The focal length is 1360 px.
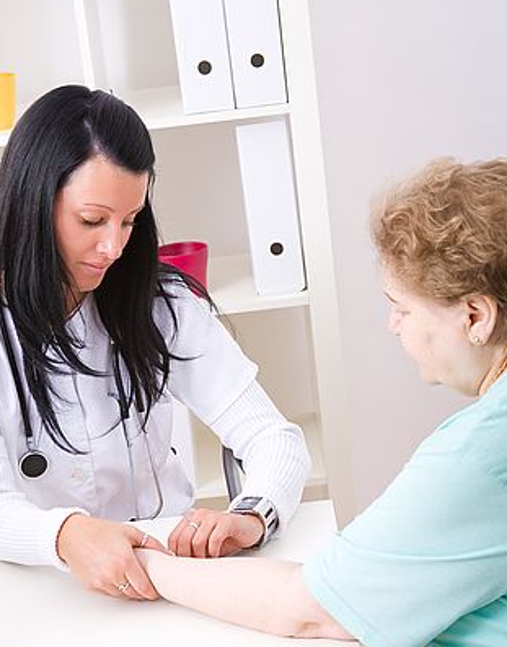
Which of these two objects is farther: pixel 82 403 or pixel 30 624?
pixel 82 403

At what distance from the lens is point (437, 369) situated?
1365 millimetres

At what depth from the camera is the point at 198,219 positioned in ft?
9.20

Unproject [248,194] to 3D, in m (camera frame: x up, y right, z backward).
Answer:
(0.23, -0.01, -2.41)

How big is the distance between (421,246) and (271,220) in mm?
1129

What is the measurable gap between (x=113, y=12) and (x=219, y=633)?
166 cm

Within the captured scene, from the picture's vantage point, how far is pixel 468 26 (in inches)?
108

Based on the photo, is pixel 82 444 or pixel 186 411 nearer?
pixel 82 444

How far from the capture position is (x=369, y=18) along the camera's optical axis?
273cm

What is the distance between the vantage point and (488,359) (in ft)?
4.39

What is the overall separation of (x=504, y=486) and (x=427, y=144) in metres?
1.68

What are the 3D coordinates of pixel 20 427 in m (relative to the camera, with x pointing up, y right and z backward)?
(-0.14, -0.31, -1.81)

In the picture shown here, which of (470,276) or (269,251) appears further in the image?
(269,251)

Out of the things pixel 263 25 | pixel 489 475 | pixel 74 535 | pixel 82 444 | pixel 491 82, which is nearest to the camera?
pixel 489 475

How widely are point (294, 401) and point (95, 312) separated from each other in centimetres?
112

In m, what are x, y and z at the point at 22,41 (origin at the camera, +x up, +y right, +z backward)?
(0.56, -0.46, -2.71)

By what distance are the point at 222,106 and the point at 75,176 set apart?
733 millimetres

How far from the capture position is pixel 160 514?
1.94 meters

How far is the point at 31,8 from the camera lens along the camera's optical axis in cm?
269

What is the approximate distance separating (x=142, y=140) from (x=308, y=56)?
675mm

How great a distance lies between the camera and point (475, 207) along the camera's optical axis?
52.0 inches

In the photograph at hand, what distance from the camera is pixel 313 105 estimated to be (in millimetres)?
2382

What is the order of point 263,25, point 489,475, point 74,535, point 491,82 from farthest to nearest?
point 491,82 → point 263,25 → point 74,535 → point 489,475
